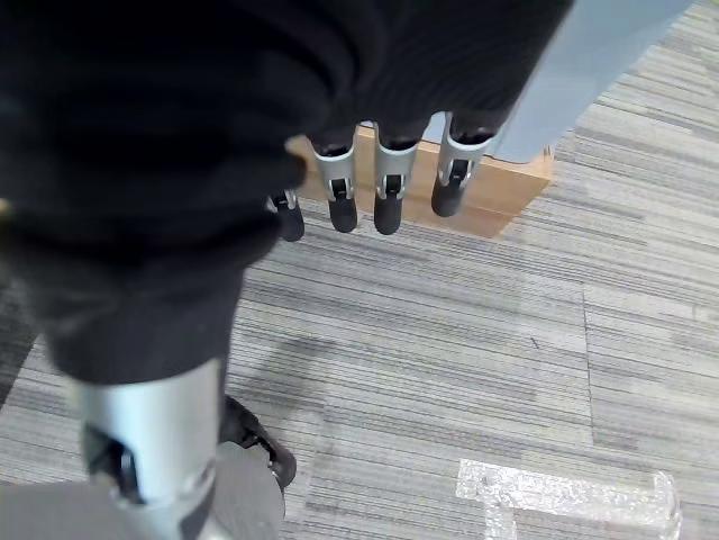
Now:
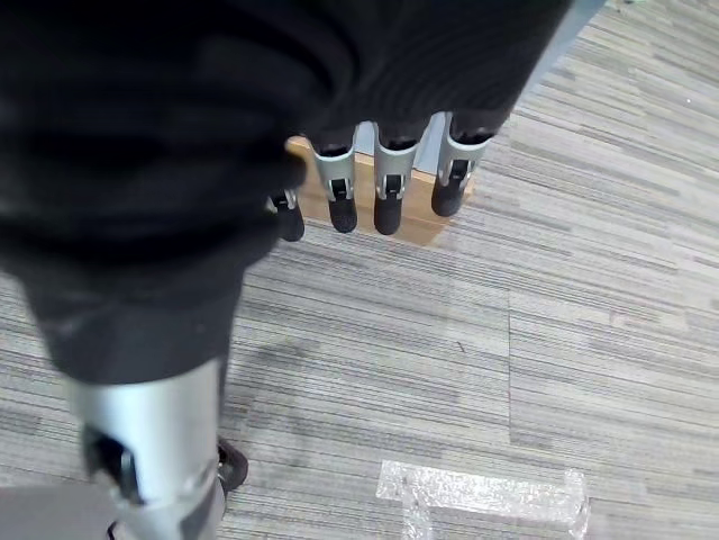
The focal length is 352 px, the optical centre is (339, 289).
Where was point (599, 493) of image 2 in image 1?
[690, 496]
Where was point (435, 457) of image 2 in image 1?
[514, 457]
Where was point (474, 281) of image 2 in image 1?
[545, 274]
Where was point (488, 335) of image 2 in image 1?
[563, 331]
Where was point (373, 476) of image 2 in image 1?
[451, 475]
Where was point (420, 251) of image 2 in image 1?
[486, 244]
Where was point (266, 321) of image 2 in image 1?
[336, 317]
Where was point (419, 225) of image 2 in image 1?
[485, 216]
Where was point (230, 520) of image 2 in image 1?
[313, 514]
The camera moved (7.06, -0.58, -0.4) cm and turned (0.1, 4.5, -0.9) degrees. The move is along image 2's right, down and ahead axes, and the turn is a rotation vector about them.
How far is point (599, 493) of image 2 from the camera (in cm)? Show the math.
In image 1: (690, 496)
Lens distortion: too large to triangulate
Estimated depth: about 59.7 cm
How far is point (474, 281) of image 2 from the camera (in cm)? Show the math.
In image 1: (545, 274)
Lens distortion: small
Corrected for the turn = (545, 274) rotated by (-0.1, -4.5, 0.9) degrees = (510, 278)
Shift in x = 510 - 474 = 36 px
Pixels from centre = 510 - 339 = 171 px
Depth = (focal length * move right - pixels from centre * move ahead) / shift = (352 * 7.06 - 171 * (-0.4)) / 36 = (2485.12 - (-68.4)) / 36 = 2553.52 / 36 = 70.9 cm
